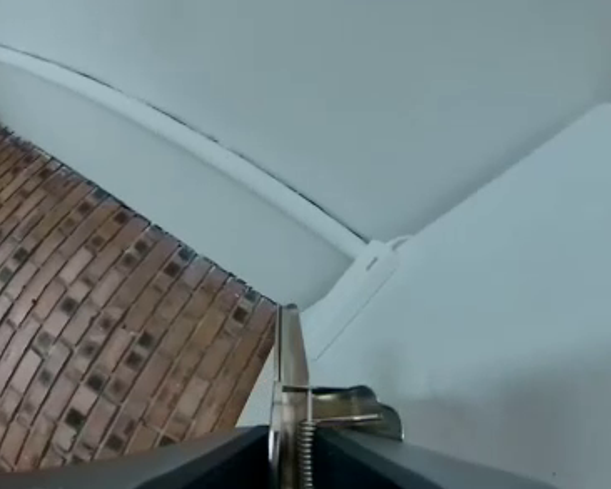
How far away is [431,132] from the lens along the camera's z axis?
11.44 inches

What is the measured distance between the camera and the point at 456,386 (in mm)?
156

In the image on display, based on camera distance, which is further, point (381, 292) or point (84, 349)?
point (84, 349)

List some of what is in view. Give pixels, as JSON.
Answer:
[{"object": "clipboard", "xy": [287, 371]}]

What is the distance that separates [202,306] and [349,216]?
0.49 m

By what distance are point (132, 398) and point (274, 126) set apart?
2.209 ft

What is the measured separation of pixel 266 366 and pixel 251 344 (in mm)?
94

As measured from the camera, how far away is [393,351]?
247 millimetres

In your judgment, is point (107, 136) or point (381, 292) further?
point (107, 136)

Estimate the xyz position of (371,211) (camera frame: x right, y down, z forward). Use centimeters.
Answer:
(10.5, -5.5, 40.6)

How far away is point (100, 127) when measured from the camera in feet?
1.61

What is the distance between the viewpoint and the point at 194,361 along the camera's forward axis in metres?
0.59

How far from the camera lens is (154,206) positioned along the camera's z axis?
64.9cm

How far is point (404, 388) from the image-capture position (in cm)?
19.9

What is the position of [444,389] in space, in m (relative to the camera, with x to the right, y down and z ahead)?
(0.113, 0.109, 0.163)

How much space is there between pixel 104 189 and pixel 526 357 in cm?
100.5

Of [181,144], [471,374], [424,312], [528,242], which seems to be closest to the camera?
[471,374]

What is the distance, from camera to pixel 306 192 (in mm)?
435
